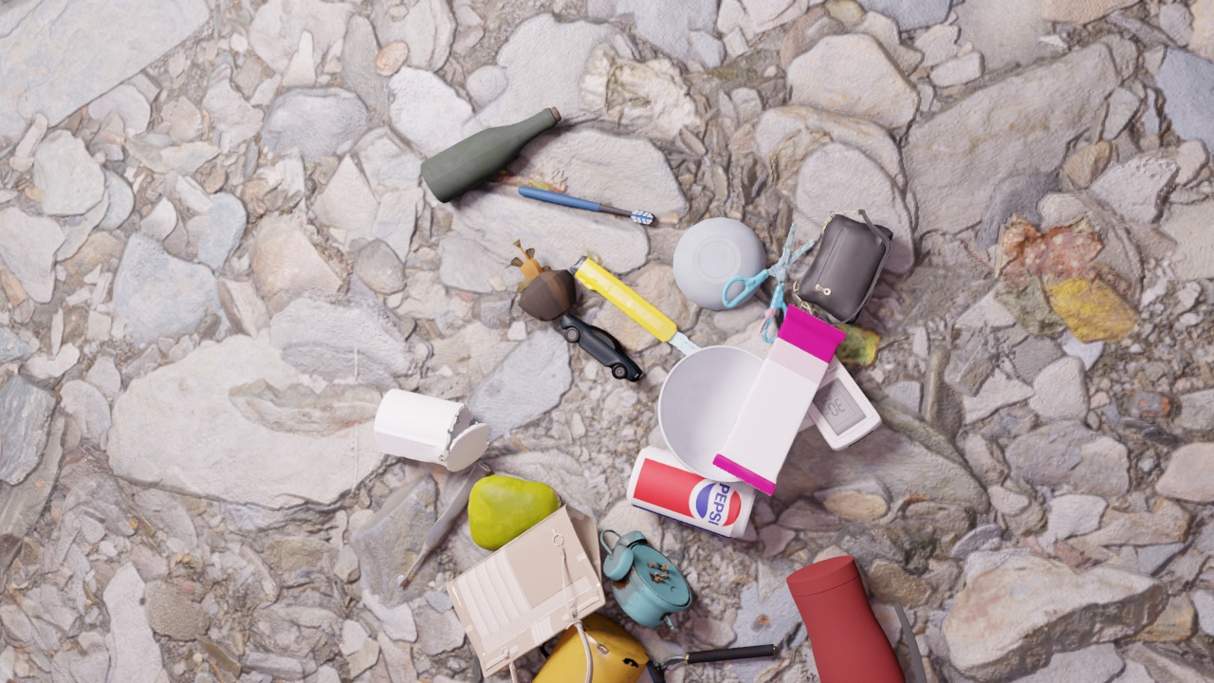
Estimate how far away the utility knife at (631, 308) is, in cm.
99.9
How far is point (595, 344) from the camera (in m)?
0.978
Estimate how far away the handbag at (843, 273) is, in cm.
94.2
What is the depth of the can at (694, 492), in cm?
95.8
